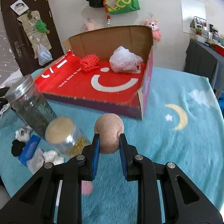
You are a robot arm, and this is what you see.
I'd like to know the distance between the cork-lidded jar at [64, 136] and the red knitted ball at [89, 62]. (in cm)
29.3 centimetres
what is distance of the red knitted ball at [89, 62] to the camera
(in cm)
32.1 centimetres
What's the range from the camera to the box at [109, 39] in cm?
32.2 centimetres
Which one is closer up, point [109, 164] or the tan plush ball at [109, 133]?
the tan plush ball at [109, 133]
So how far away from us is the cork-lidded jar at [64, 136] in this picture in cm?
9.9 centimetres
